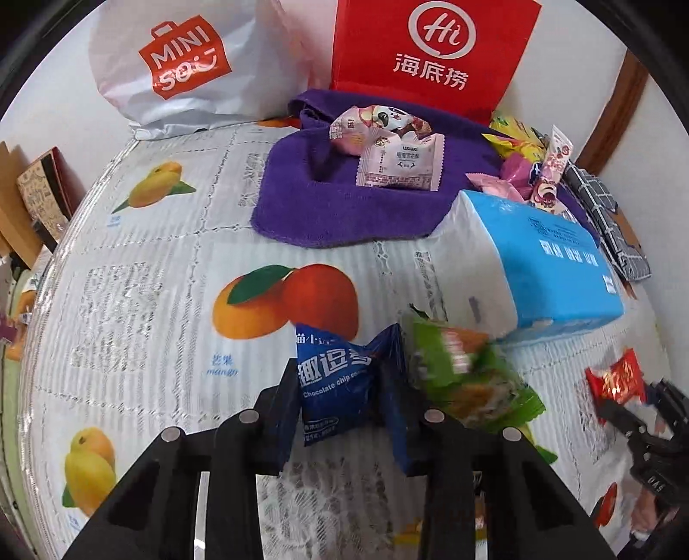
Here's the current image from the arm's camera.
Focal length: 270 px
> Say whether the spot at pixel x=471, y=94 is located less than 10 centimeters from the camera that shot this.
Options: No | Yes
No
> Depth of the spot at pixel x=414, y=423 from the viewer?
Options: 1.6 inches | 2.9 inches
2.9 inches
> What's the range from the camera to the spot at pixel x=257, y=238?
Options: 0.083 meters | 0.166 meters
0.166 meters
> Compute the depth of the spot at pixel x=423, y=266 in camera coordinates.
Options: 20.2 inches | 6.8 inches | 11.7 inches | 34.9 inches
6.8 inches
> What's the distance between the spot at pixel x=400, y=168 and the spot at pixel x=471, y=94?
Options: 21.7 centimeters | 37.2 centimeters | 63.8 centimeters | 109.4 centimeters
21.7 centimeters
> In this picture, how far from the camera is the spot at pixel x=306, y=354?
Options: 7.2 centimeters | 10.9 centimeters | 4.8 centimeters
10.9 centimeters
